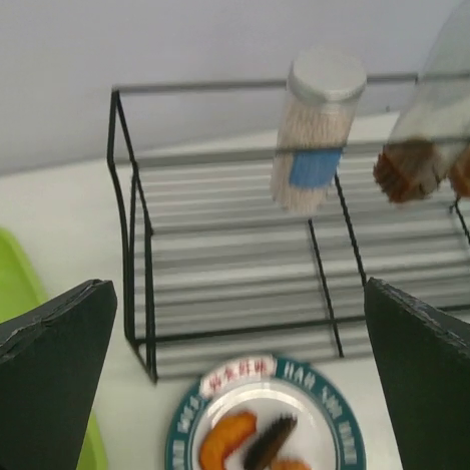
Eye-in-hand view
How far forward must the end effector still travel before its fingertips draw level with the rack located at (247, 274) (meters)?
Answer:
0.236 m
